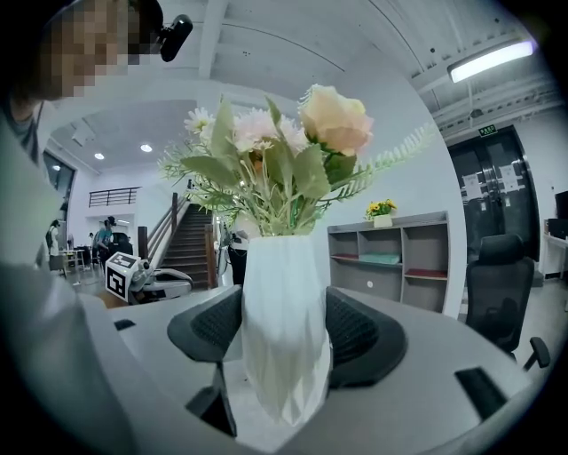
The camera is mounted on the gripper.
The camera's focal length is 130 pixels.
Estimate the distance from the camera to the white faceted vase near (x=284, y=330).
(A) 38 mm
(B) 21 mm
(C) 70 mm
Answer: C
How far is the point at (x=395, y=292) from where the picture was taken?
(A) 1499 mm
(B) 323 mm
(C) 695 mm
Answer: C
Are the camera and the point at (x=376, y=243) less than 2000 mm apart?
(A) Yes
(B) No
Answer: A
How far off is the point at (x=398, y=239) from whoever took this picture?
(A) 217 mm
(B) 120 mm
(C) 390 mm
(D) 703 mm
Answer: D
